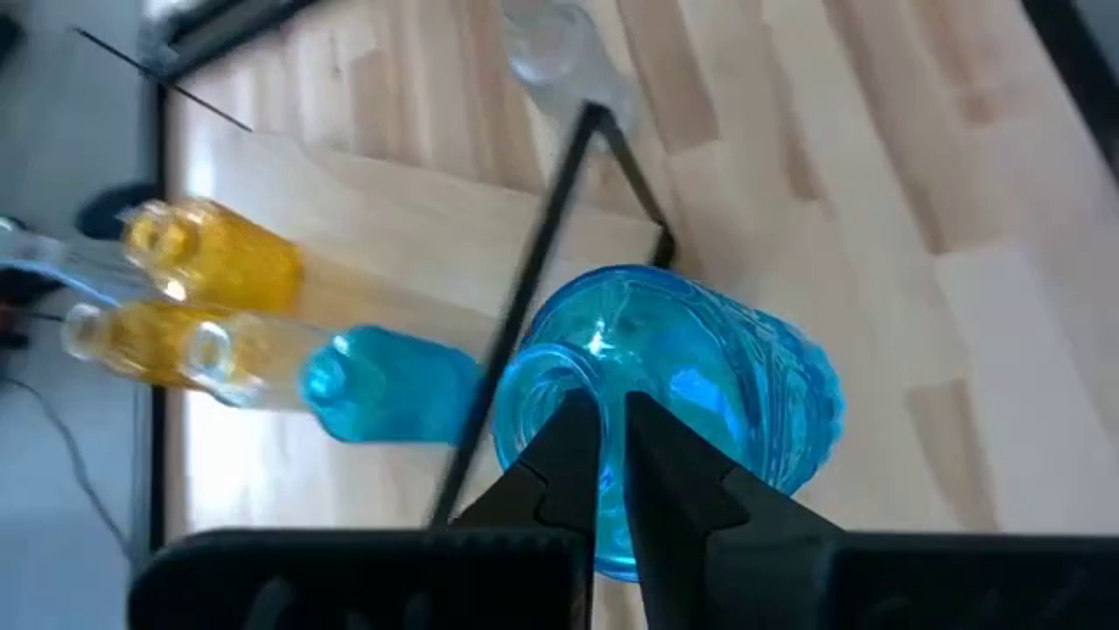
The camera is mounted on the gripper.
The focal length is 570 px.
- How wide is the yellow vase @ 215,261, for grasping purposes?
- approximately 66 mm
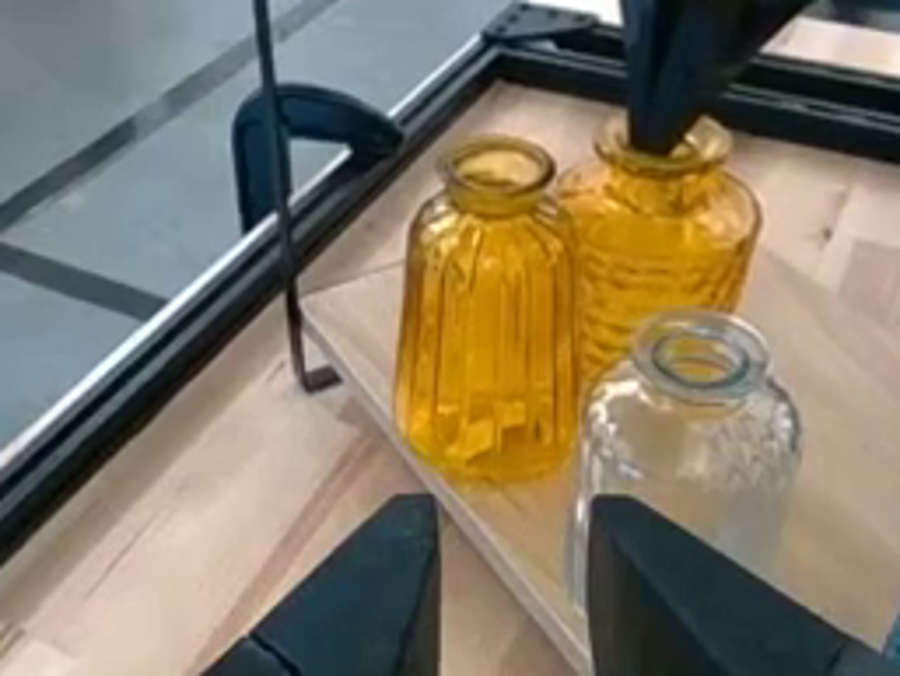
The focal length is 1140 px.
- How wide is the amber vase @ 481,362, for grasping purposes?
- approximately 54 mm
